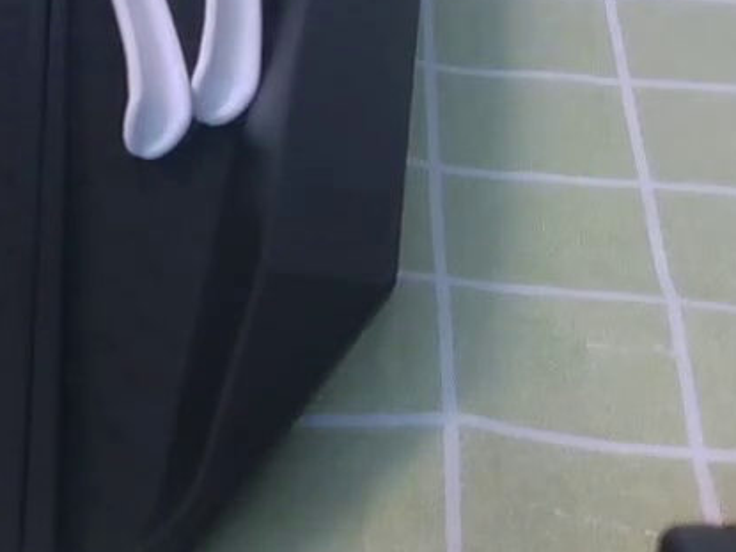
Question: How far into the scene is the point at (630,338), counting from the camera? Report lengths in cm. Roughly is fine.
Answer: 34 cm.

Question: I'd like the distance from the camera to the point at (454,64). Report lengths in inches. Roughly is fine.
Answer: 16 in.

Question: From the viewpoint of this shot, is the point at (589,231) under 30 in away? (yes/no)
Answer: Yes.

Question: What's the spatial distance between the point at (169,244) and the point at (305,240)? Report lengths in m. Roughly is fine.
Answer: 0.04 m.

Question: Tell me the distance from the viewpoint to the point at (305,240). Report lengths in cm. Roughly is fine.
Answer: 31 cm.

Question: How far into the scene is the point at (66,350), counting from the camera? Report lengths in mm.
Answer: 316 mm.

